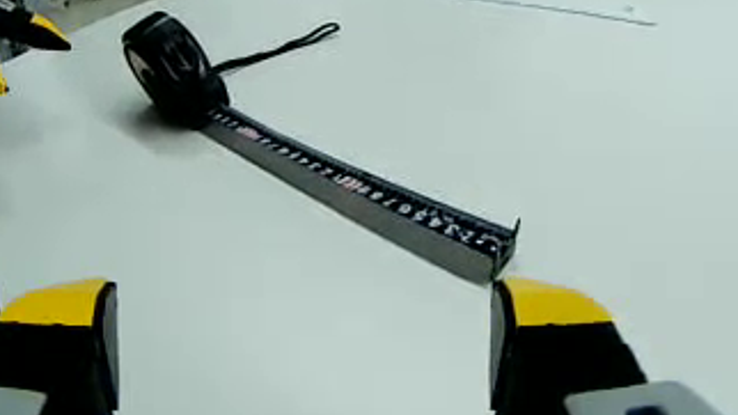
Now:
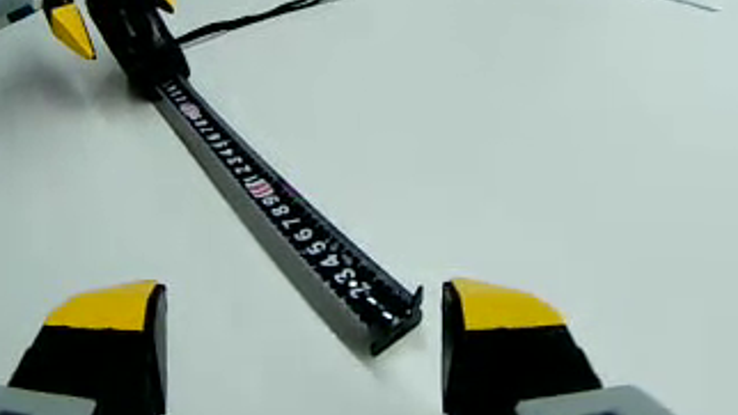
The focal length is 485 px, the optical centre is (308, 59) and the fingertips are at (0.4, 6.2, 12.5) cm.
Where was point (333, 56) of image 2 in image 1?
[343, 86]
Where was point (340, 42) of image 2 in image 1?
[345, 74]
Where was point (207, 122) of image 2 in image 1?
[271, 141]
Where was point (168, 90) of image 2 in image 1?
[216, 117]
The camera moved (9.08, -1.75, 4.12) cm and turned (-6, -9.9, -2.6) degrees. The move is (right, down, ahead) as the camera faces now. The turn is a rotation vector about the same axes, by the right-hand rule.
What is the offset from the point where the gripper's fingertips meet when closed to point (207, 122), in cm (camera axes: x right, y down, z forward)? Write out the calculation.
Same point in image 1: (271, 141)
Lens distortion: small
Corrected for the turn = (271, 141) rotated by (6, 9.9, 2.6) degrees = (353, 90)
Disparity in x = 353 - 207 = 146 px
Pixels from centre = 353 - 308 = 45 px
Depth = (focal length * move right - pixels from centre * move ahead) / disparity = (485 * 9.08 - 45 * 4.12) / 146 = (4403.8 - 185.4) / 146 = 4218.4 / 146 = 28.9 cm
Right of the camera ≈ -6.2 cm
Down from the camera ≈ 3.8 cm
From the fingertips = (right, down, depth) - fingertips = (-6.2, 3.8, 28.9) - (0.4, 6.2, 12.5) = (-6.6, -2.4, 16.4) cm
Would closing now pinch that exact spot? no
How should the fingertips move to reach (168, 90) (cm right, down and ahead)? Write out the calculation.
Same point in image 1: (216, 117)
Lens distortion: small
Corrected for the turn = (216, 117) rotated by (6, 9.9, 2.6) degrees = (300, 63)
Disparity in x = 300 - 168 = 132 px
Pixels from centre = 300 - 308 = -8 px
Depth = (focal length * move right - pixels from centre * move ahead) / disparity = (485 * 9.08 - (-8) * 4.12) / 132 = (4403.8 - (-32.96)) / 132 = 4436.76 / 132 = 33.6 cm
Right of the camera ≈ -10.0 cm
Down from the camera ≈ 2.2 cm
From the fingertips = (right, down, depth) - fingertips = (-10.0, 2.2, 33.6) - (0.4, 6.2, 12.5) = (-10.4, -4.0, 21.1) cm
Would closing now pinch that exact spot? no
